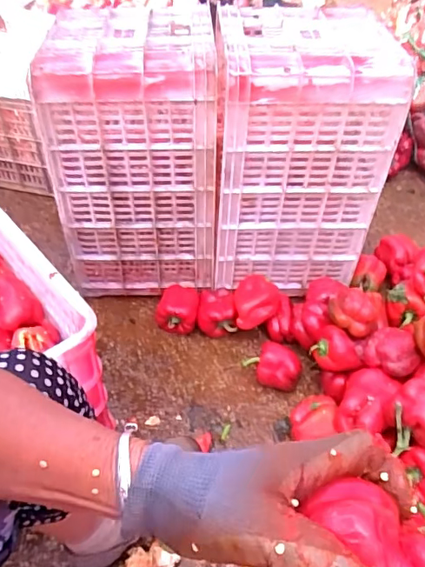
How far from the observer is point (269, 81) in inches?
29.79

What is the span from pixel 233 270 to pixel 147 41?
465mm

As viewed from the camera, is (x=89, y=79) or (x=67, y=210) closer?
(x=89, y=79)

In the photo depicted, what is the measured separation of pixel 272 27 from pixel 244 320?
0.549m

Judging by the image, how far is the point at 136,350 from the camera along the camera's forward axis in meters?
1.011

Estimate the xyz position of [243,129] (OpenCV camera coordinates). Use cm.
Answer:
(5.1, -25.3, 80.3)

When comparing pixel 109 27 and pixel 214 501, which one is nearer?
pixel 214 501

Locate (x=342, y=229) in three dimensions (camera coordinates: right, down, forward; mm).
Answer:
(253, -106, 963)

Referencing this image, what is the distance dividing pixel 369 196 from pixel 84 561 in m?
0.752

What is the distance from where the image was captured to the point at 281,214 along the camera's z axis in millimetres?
935

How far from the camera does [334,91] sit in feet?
2.492

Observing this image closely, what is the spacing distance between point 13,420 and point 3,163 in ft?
3.949

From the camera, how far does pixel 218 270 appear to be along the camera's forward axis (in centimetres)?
102.6

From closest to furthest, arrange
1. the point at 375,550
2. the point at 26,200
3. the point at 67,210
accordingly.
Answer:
the point at 375,550 < the point at 67,210 < the point at 26,200

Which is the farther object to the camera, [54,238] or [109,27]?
[54,238]

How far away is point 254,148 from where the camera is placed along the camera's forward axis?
829 mm

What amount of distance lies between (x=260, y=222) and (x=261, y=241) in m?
0.049

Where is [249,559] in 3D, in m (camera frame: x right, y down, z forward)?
(0.017, 0.133, 0.237)

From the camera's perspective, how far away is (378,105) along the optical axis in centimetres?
76.9

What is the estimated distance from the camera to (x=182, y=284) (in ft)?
3.456

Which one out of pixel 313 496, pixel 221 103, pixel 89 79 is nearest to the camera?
pixel 313 496

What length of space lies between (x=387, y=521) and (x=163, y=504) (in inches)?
4.53

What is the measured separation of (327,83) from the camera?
0.759 metres
